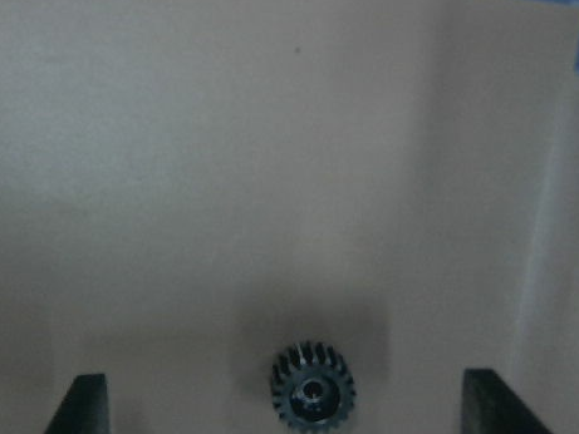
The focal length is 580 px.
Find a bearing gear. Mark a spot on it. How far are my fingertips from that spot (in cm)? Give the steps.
Where the fingertips would meet: at (280, 383), depth ≈ 16.0 cm
Bearing gear: at (312, 379), depth ≈ 15.2 cm
Forward = object depth - fingertip depth = 15.2 - 16.0 = -0.8 cm
Right of the fingertips ≈ 0.8 cm
Down from the fingertips ≈ -0.4 cm
Straight-line distance = √(forward² + right² + down²) = √((-0.8)² + 0.8² + (-0.4)²) = 1.2 cm
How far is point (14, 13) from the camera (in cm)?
14.7
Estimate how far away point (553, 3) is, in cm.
14.8
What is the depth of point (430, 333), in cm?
15.9
